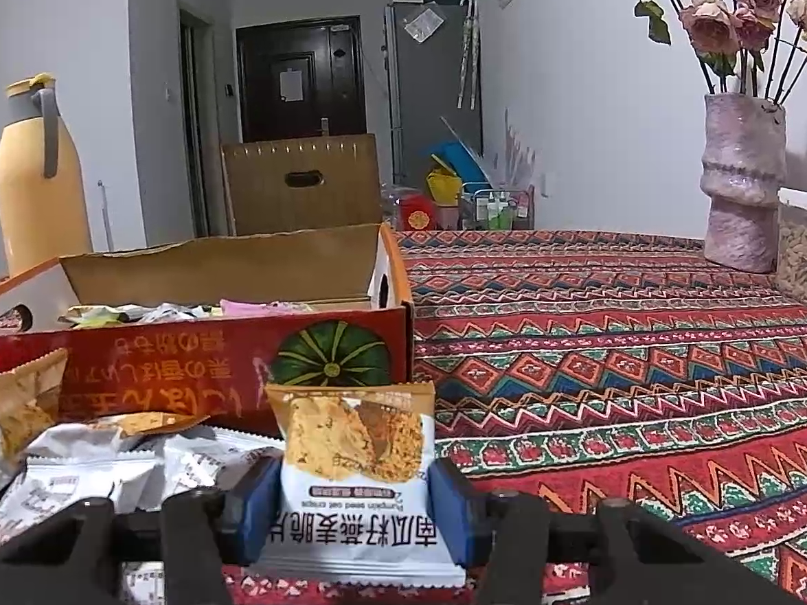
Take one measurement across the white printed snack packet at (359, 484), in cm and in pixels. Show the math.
Actual span ≈ 5.0 cm
Endpoints: (359, 389), (359, 583)
Span in pixels = 583 - 389 = 194 px
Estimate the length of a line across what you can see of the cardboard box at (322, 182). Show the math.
Actual span ≈ 39.5 cm
Endpoints: (226, 191), (379, 177)
Span in pixels = √((379 - 226)² + (191 - 177)²) = 154 px
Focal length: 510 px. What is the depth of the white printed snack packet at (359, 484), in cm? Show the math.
Depth = focal length · actual span / span in pixels = 510 · 5.0 / 194 = 13.1 cm
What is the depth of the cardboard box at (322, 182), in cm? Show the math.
Depth = focal length · actual span / span in pixels = 510 · 39.5 / 154 = 130.8 cm
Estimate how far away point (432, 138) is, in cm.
296.3
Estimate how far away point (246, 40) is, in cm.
427.1
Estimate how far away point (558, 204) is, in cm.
174.1
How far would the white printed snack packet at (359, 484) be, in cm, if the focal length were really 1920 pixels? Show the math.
Depth = focal length · actual span / span in pixels = 1920 · 5.0 / 194 = 49.5 cm
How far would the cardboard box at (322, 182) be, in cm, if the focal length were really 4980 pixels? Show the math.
Depth = focal length · actual span / span in pixels = 4980 · 39.5 / 154 = 1277.3 cm
